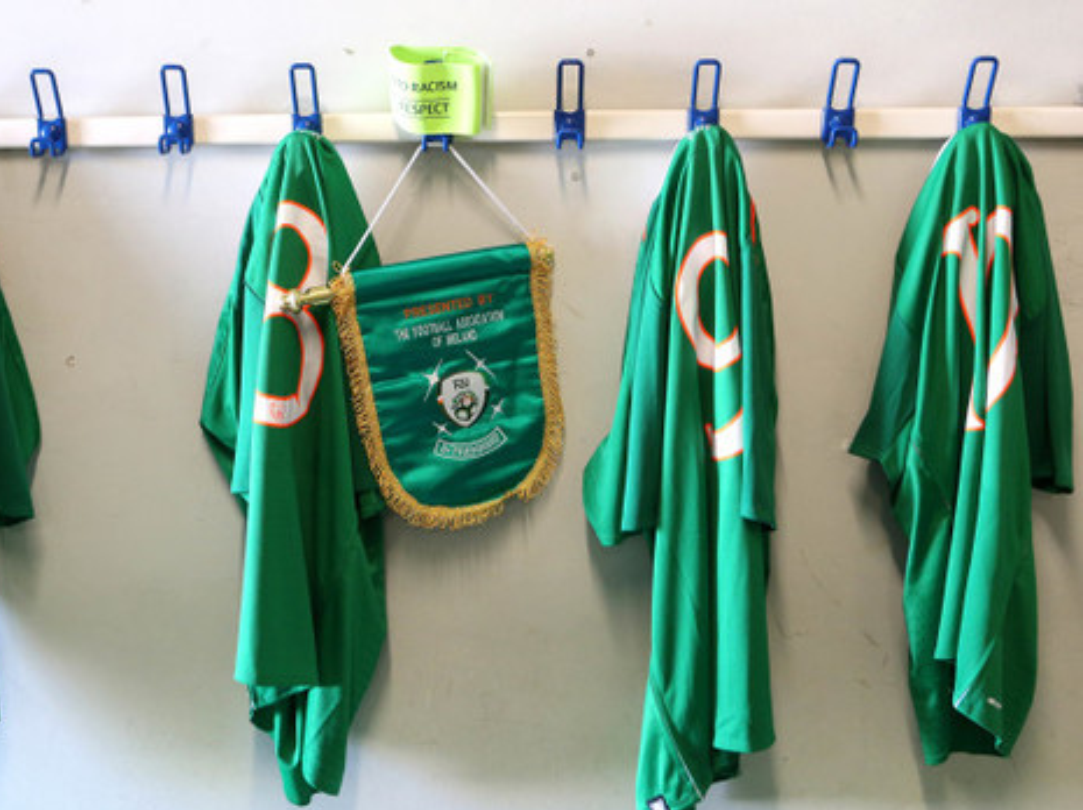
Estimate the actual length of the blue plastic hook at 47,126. The object referred to as the blue plastic hook at 47,126 is roughly 0.11 m long.
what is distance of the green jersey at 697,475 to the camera Measured from the camera, the green jersey at 697,475 is 1.73 m away.
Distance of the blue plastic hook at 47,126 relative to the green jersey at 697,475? The segment joining the green jersey at 697,475 and the blue plastic hook at 47,126 has a length of 0.86 m.
